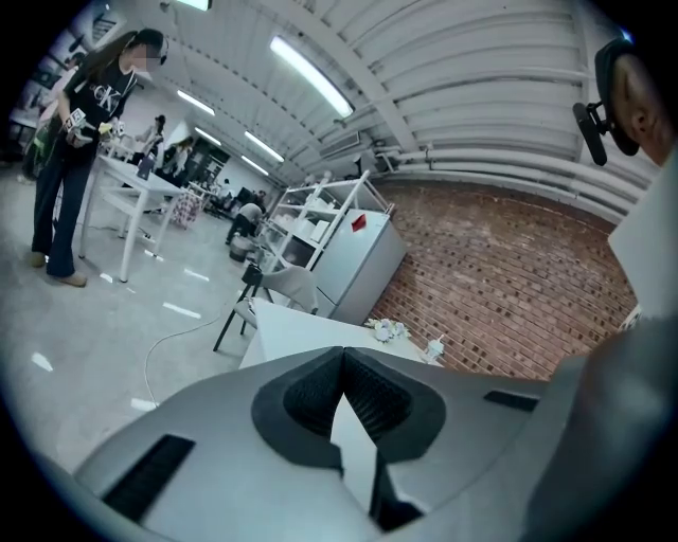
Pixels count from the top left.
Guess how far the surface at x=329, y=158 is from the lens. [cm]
287.6
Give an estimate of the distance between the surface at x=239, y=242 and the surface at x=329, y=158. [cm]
245.7
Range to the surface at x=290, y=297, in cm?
128.1
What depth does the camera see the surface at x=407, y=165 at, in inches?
73.7
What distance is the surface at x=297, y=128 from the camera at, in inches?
106.2
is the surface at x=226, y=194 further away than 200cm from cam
Yes
